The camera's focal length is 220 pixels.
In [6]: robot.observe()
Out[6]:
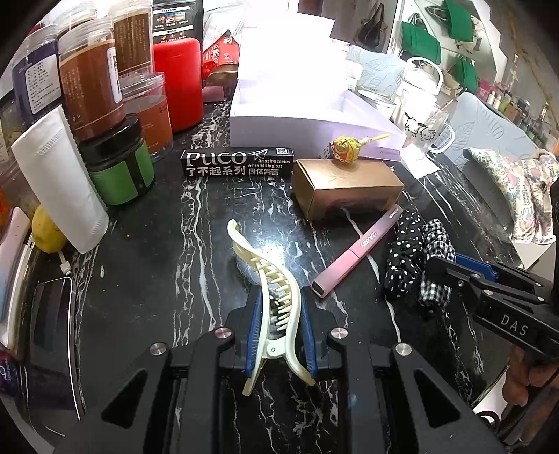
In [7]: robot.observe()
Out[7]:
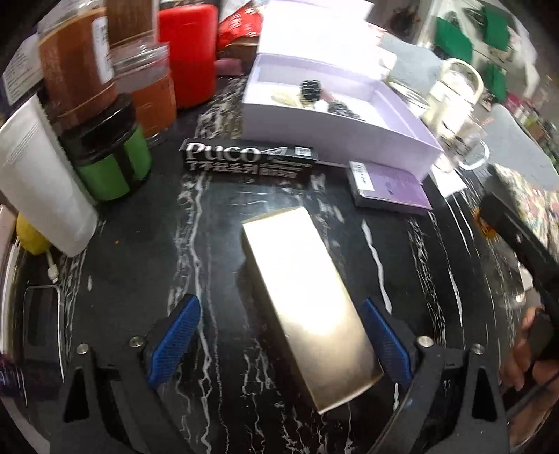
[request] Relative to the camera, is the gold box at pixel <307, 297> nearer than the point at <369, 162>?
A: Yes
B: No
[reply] A
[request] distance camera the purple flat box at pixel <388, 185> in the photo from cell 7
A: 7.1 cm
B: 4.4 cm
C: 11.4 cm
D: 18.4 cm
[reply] D
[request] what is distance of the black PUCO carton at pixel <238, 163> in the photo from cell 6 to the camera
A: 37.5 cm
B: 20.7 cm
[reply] B
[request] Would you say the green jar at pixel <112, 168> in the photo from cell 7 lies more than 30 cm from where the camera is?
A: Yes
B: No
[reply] B
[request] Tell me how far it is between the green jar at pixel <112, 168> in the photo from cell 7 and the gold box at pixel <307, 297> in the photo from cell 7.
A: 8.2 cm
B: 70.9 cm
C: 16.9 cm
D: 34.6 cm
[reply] C
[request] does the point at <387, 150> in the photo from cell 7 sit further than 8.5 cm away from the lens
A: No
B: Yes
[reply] B
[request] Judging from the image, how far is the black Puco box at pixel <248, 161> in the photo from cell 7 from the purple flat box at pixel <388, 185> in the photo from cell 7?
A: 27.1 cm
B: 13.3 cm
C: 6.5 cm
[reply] B
